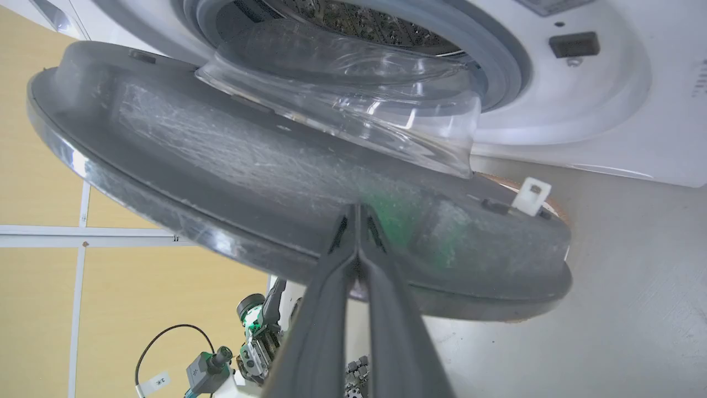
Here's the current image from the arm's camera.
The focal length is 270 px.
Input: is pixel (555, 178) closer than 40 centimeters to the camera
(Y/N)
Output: N
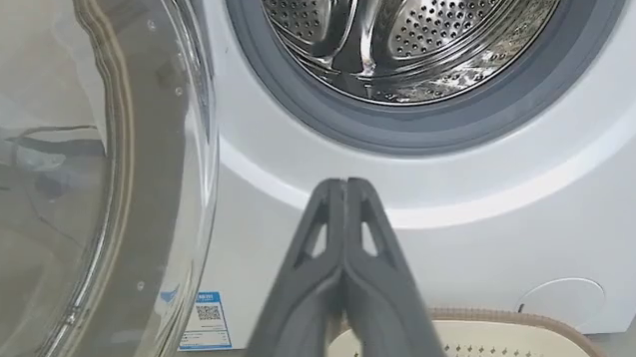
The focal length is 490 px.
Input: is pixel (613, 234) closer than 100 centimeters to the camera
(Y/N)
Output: Y
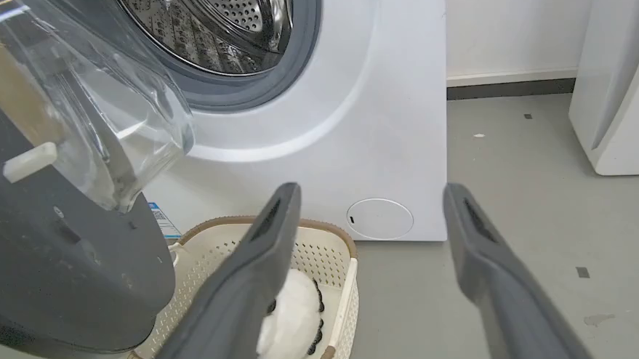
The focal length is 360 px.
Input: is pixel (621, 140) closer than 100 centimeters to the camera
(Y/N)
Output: Y
